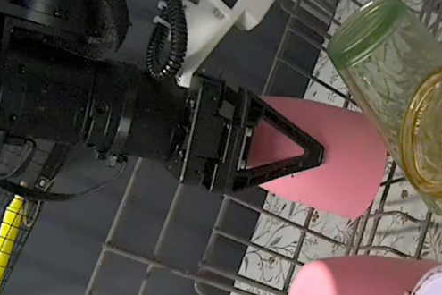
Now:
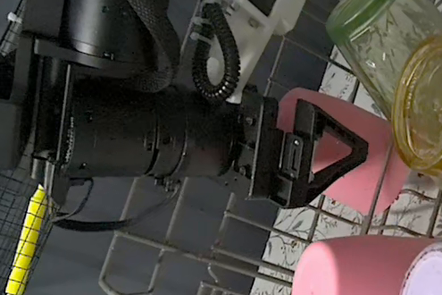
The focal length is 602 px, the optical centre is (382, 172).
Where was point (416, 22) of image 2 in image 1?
[413, 49]
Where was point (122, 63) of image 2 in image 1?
moved
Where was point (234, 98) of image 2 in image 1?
moved
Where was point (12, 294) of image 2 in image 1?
out of view
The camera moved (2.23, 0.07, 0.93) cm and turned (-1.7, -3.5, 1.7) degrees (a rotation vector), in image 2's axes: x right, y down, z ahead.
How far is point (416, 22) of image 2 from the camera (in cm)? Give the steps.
In image 1: (413, 49)
Lens distortion: small, but non-square pixels can throw off triangulation
Depth: about 37.3 cm
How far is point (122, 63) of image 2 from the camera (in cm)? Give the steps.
In image 1: it moved, so can't triangulate
Depth: about 32.9 cm
